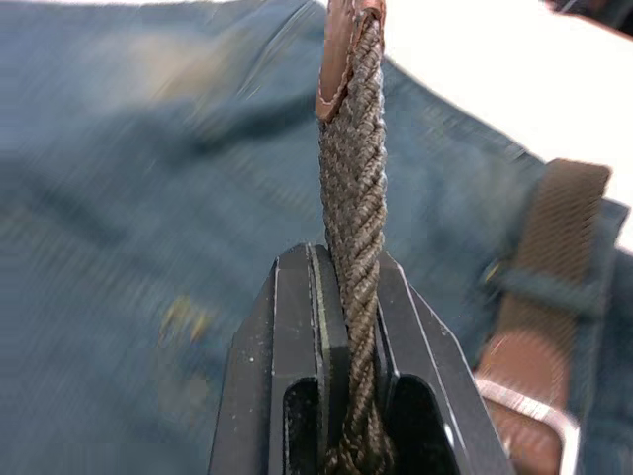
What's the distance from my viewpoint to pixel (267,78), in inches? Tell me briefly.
Around 11.2 inches.
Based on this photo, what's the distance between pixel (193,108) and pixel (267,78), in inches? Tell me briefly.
Around 2.4 inches, point to point.
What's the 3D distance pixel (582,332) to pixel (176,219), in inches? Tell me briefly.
Around 8.0 inches.
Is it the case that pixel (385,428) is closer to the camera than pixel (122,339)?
yes
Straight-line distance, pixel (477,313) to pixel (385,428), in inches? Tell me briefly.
Somewhere around 5.9 inches.
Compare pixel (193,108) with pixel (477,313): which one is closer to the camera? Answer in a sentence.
Pixel (477,313) is in front.
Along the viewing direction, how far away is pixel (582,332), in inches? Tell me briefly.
About 7.0 inches.
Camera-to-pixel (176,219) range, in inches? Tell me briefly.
8.0 inches or so.
